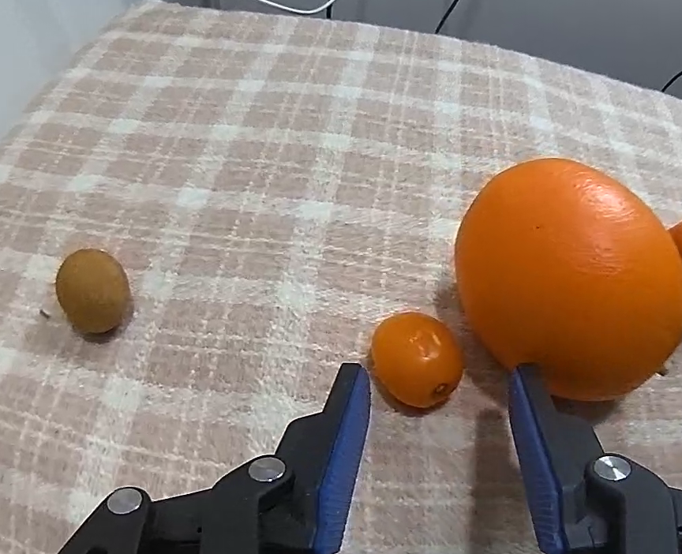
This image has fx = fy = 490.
Q1. Which object, the surface at 338,469 or the surface at 286,10, has more distance to the camera?
A1. the surface at 286,10

Q2. camera to the surface at 285,127 distance pls
In cm, please.
A2. 20.4 centimeters

Q3. Who's closer to the camera, the surface at 607,267 or the surface at 70,104?
A3. the surface at 607,267

Q4. what depth is the surface at 608,297 at
In cm, please.
A4. 10.4 centimeters

Q5. Give me the depth of the surface at 401,432. In cm, please.
A5. 13.2 centimeters

Q6. Compute the norm of the vector from the surface at 285,127 to the surface at 608,297. In cm, please.
A6. 15.1 centimeters

Q7. What is the true 3D distance from the surface at 607,267 to the surface at 70,104? In cm, please.
A7. 24.2 centimeters

